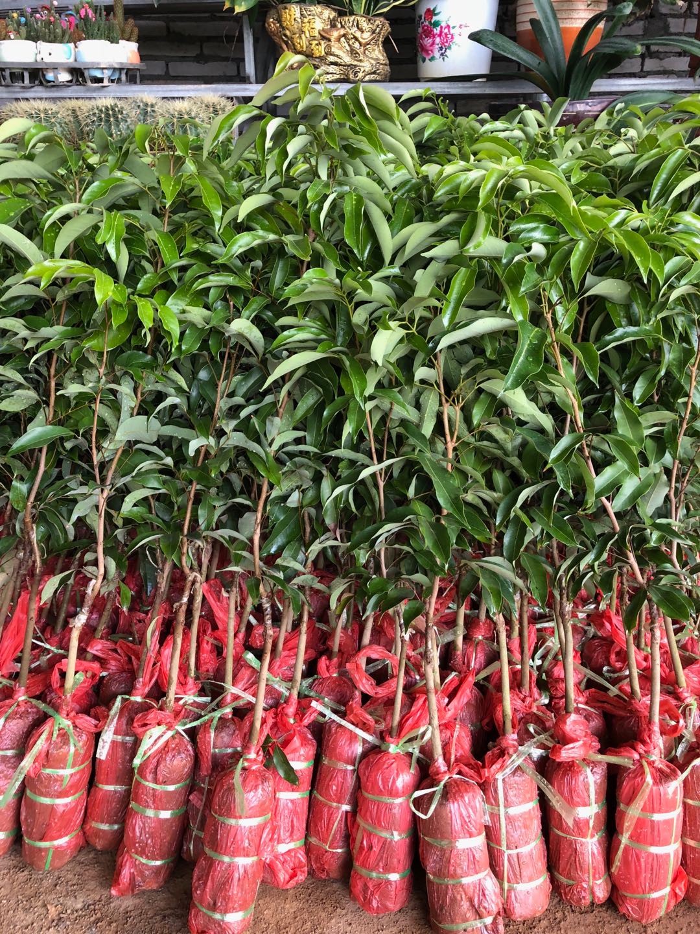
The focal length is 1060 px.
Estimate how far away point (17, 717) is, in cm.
147.7
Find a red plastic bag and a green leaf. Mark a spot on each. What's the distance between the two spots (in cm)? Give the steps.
Red plastic bag: pixel (648, 834), depth ≈ 136.3 cm
Green leaf: pixel (526, 356), depth ≈ 116.9 cm
Difference in the image plane ≈ 62.5 cm
Depth difference = 136.3 − 116.9 = 19.4 cm
Distance = √(difference in the image plane² + depth difference²) = √(62.5² + 19.4²) = 65.4 cm
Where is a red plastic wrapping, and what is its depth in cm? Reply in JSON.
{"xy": [155, 804], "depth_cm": 140.4}
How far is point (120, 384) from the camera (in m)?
1.366
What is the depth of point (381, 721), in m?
1.449
